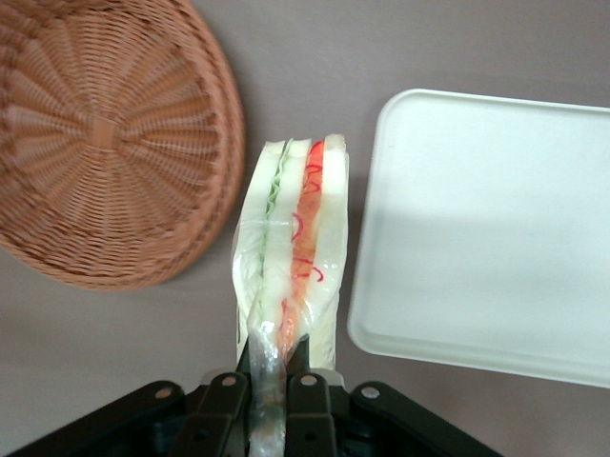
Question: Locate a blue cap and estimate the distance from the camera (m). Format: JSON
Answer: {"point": null, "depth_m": null}

Question: Less than 0.2 m between the lens and point column 44, row 304? Format: JSON
Answer: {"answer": false}

Question: Looking at this photo, would you say the wrapped sandwich is nearer to the camera than point column 144, row 162? Format: JSON
Answer: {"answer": true}

Question: Point to a cream tray. Format: JSON
Answer: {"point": [496, 228]}

Question: How far off is point column 97, row 308 from whoever took this picture, in m? Format: JSON
Answer: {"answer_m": 0.427}

Question: Where in the image can you see the reddish-brown wicker basket? Format: JSON
Answer: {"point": [106, 132]}

